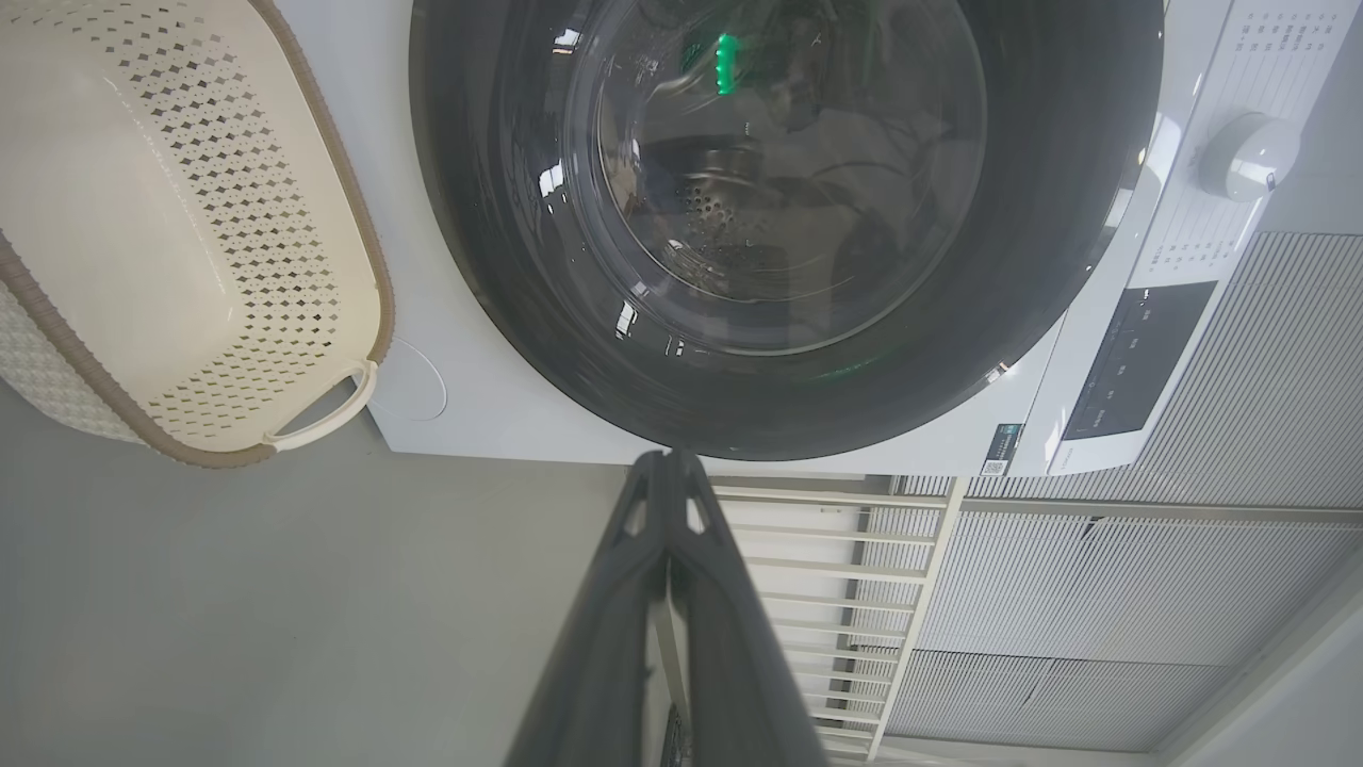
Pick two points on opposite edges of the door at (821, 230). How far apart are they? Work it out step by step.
Physical size ~ 44.9 cm
Edge pixels: (441, 230), (1105, 230)
Size in the image = 1105 - 441 = 664 px
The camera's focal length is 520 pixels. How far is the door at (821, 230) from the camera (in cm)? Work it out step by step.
Depth = focal length * physical size / size in the image = 520 * 44.9 / 664 = 35.2 cm
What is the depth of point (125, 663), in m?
0.34
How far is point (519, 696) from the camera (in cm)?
89.4
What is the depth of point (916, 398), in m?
0.41
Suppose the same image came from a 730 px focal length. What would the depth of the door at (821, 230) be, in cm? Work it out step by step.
Depth = focal length * physical size / size in the image = 730 * 44.9 / 664 = 49.4 cm
